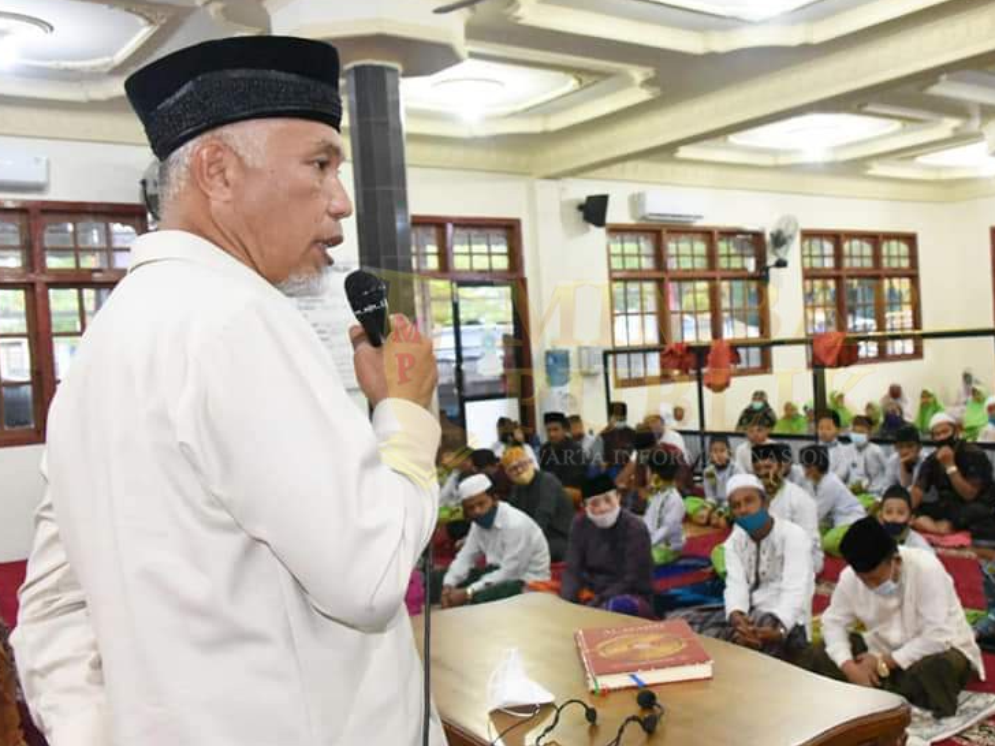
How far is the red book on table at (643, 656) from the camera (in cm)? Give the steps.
Edges: (581, 661), (704, 646)
Physical size ~ 27.2 cm
Size in pixels = sqrt((704 - 581)**2 + (661 - 646)**2) = 124 px
Focal length ~ 1010 px
Depth = focal length * physical size / size in pixels = 1010 * 27.2 / 124 = 221.5 cm
